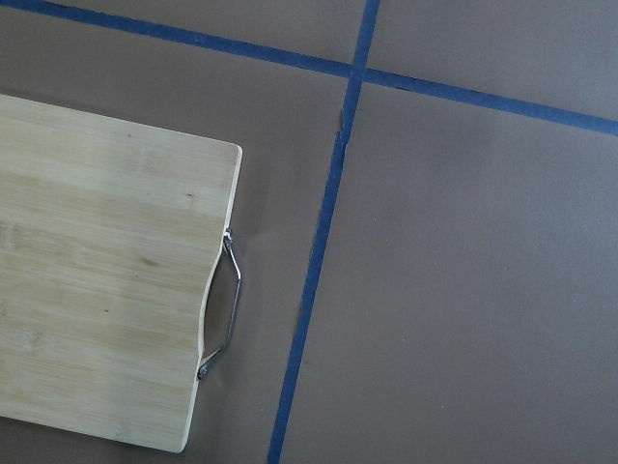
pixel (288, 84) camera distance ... 0.342 m
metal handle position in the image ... (234, 310)
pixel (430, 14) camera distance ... 0.339 m
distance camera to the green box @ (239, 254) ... no green box visible
